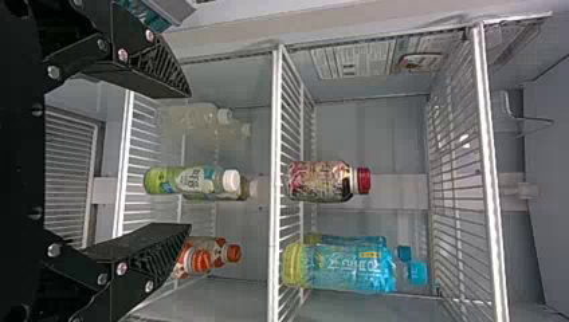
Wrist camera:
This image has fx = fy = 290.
In camera coordinates, point (93,154) has a depth of 92.6 centimetres.
Comparing point (203,247) and point (97,191), the smaller distance from the camera belongs to point (203,247).
In this photo, of point (255,154) and point (549,269), the more distant one is point (255,154).
Point (246,195) has a depth from the camera of 62.8 centimetres.
